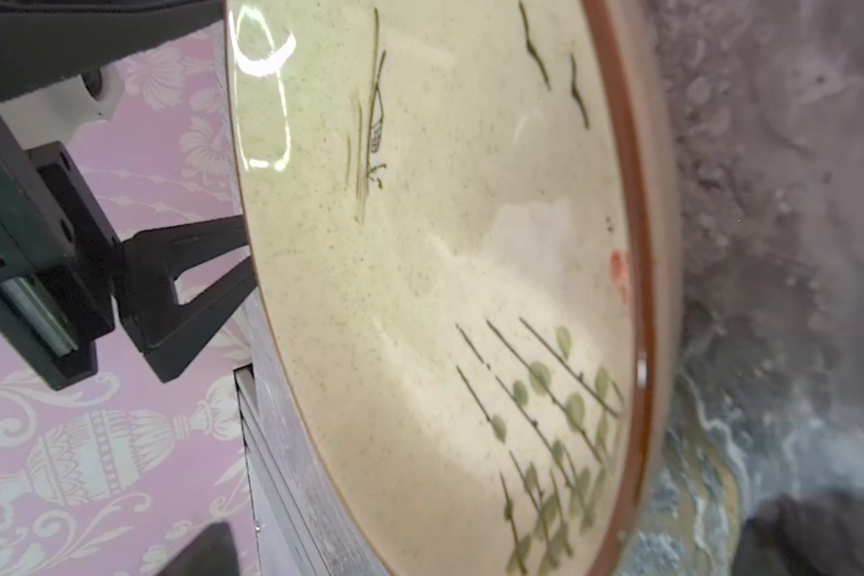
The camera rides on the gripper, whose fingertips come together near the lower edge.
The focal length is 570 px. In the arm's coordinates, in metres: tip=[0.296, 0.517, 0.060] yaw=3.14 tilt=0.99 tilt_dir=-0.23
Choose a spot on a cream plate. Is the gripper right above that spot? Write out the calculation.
Cream plate: pixel (451, 124)
Where the gripper would land: (565, 502)
Error right in the picture ≈ -0.050 m
Error up in the picture ≈ 0.060 m
Picture right, in the arm's axes = (cos(yaw), sin(yaw)) = (cos(3.14), sin(3.14)) = (-1.000, 0.002)
Picture up, in the arm's axes = (-sin(yaw), cos(yaw)) = (-0.002, -1.000)
Move = error right × picture right + error up × picture up = -0.050 × (-1.000, 0.002) + 0.060 × (-0.002, -1.000) = (0.050, -0.060) m
Goal = tip + move = (0.296, 0.517) + (0.050, -0.060) = (0.346, 0.457) m
Length of the move = √(0.050² + (-0.060)²) = 0.078 m
Lined up (within 0.02 m)? 0.078 ≥ 0.02, so no
